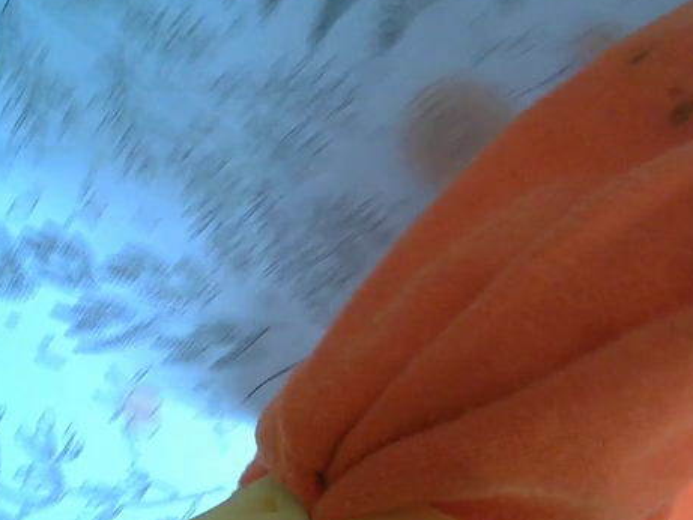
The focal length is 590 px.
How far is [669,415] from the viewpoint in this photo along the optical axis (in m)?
0.078

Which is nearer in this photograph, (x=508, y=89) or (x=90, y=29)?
(x=90, y=29)

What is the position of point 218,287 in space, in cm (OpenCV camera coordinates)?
(-4.3, 0.9, 19.4)

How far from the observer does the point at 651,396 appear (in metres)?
0.078

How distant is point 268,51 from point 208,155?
0.128 feet

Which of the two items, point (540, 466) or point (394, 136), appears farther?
point (394, 136)

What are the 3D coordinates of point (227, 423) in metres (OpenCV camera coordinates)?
(-0.041, 0.056, 0.196)

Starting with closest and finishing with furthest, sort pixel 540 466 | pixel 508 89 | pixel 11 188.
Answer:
1. pixel 540 466
2. pixel 11 188
3. pixel 508 89

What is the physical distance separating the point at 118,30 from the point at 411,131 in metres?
0.100

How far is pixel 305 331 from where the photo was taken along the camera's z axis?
0.652ft

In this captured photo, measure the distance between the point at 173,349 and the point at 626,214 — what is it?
0.150 meters

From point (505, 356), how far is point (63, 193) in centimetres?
15.8

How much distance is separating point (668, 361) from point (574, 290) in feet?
0.048

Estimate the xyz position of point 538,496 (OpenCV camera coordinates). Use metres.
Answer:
(0.026, 0.032, 0.080)

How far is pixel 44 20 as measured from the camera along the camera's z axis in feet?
0.596

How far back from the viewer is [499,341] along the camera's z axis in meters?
0.082

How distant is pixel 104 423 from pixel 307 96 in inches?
5.07

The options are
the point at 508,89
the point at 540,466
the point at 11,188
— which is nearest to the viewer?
the point at 540,466

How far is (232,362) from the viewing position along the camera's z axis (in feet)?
0.642

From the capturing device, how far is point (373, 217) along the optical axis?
0.200 meters

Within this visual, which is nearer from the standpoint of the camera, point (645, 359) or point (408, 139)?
point (645, 359)

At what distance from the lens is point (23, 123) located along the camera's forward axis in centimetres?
18.2

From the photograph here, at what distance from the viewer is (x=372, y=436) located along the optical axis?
0.081 meters
